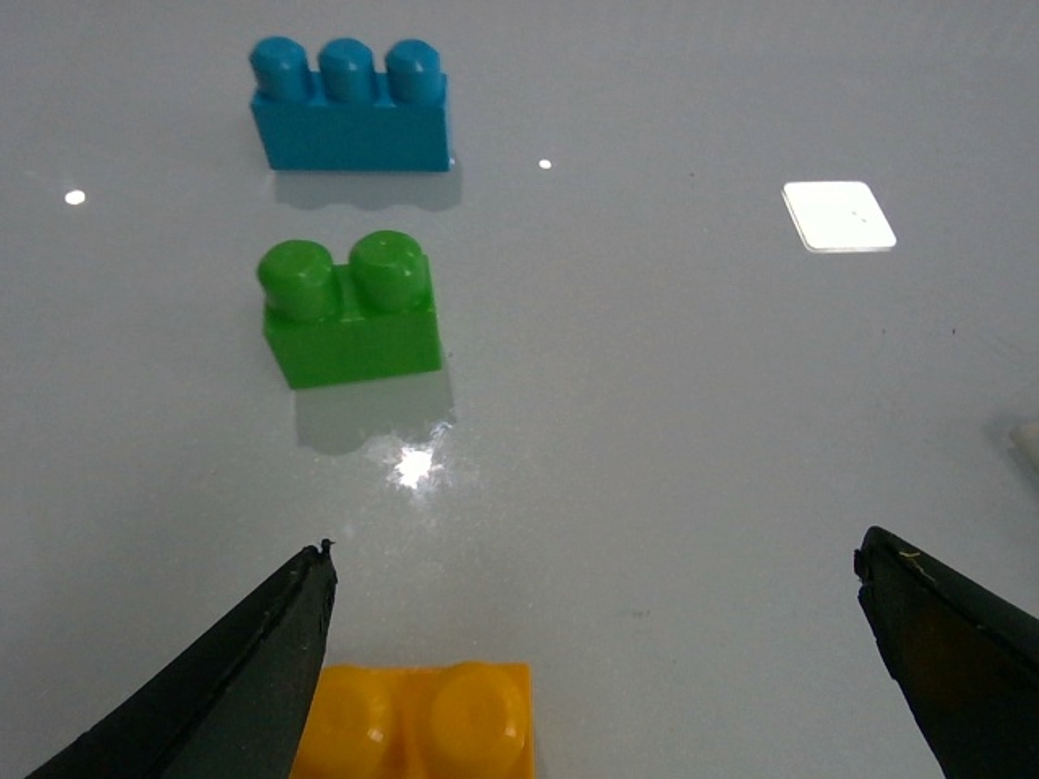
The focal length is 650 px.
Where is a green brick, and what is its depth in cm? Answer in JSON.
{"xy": [354, 320], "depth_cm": 24.0}
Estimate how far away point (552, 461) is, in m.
0.256
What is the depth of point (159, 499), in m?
0.242
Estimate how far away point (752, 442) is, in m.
0.265
